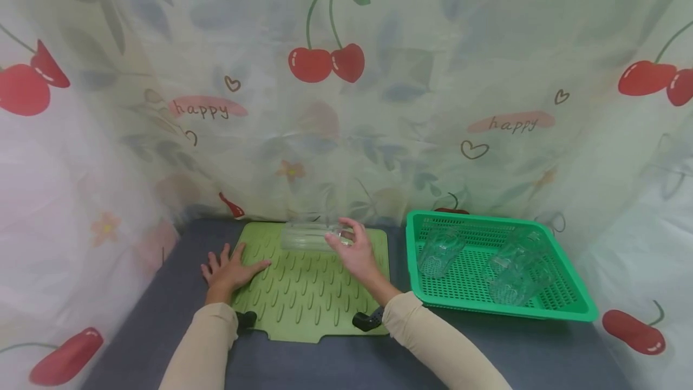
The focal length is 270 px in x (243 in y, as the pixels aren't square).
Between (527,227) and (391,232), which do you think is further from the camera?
(391,232)

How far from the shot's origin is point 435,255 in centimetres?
64.5

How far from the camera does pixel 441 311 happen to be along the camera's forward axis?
631 mm

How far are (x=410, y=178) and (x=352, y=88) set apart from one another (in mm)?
281

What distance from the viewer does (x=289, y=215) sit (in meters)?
0.78

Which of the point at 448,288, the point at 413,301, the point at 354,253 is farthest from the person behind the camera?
the point at 448,288

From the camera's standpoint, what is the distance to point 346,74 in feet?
1.60

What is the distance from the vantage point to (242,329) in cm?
54.3

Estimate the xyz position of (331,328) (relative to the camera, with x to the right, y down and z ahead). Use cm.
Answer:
(-2.9, 30.8, 56.2)

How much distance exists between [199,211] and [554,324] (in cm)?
95.4

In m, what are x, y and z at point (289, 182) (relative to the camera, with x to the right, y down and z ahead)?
(-0.141, -0.035, 0.678)

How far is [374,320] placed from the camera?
46.0cm

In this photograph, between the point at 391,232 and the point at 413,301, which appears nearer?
the point at 413,301

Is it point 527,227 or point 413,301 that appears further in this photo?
point 527,227

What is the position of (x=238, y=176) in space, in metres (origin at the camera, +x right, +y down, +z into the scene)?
(-0.263, -0.051, 0.662)

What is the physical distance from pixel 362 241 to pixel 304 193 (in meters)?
0.26

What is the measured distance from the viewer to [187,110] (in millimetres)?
528

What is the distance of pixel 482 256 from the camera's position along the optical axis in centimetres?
68.4

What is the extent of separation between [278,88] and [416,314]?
0.50 m

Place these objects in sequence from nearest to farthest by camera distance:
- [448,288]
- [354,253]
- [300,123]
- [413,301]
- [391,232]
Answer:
[413,301], [354,253], [300,123], [448,288], [391,232]

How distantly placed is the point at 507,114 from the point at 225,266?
70.1 cm

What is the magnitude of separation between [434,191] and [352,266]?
32.9 centimetres

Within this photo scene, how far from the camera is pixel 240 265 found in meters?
0.64
